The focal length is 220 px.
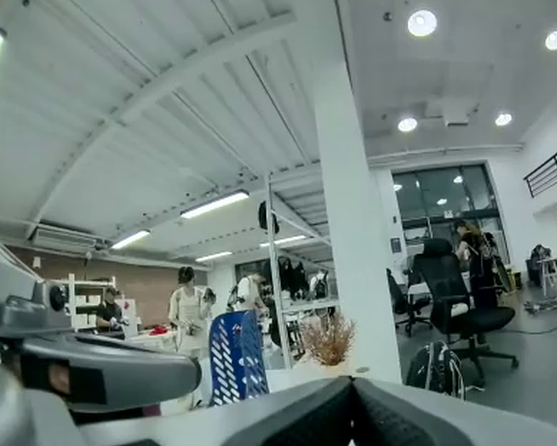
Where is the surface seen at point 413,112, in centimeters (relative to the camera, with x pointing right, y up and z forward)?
(350.5, 334.9, 521.0)

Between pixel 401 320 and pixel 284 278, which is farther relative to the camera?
pixel 401 320

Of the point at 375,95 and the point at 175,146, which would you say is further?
the point at 375,95

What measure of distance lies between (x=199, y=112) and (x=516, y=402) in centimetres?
338.7

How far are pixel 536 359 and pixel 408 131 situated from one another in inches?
256.13

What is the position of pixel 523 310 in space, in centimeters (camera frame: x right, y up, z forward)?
(354.6, -114.5, 166.2)

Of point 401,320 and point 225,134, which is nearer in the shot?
point 225,134

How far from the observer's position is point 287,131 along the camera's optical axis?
2.571 metres

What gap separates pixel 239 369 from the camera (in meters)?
0.514

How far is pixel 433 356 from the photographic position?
0.735 m

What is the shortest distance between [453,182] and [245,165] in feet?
21.029

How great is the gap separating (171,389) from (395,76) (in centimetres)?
613.8

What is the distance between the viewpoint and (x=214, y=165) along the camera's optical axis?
3133 mm

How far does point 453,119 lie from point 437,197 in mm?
2450

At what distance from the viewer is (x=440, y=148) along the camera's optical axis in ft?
18.354

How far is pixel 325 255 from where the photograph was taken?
204.5 cm

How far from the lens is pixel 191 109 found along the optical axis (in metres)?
2.177

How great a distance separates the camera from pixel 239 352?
534mm

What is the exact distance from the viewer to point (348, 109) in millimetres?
1279

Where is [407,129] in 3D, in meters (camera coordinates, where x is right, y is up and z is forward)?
(3.432, 2.855, 5.391)

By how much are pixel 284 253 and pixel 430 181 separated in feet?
21.646

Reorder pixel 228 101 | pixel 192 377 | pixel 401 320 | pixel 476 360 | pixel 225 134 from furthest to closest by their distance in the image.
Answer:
pixel 401 320 → pixel 225 134 → pixel 228 101 → pixel 476 360 → pixel 192 377

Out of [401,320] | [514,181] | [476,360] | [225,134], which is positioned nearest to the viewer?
[476,360]
